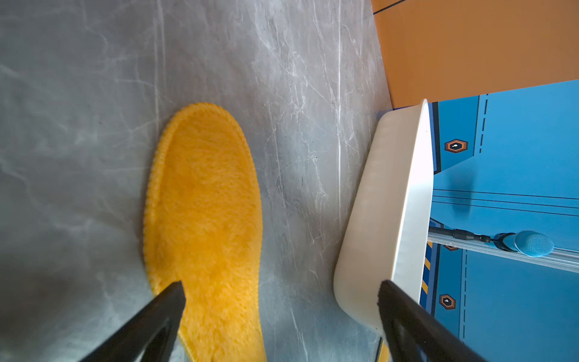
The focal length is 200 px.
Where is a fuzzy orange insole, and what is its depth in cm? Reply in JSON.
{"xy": [204, 228], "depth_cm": 12.5}
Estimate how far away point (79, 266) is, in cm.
8.8
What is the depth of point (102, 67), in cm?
9.1
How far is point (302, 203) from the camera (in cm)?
21.0
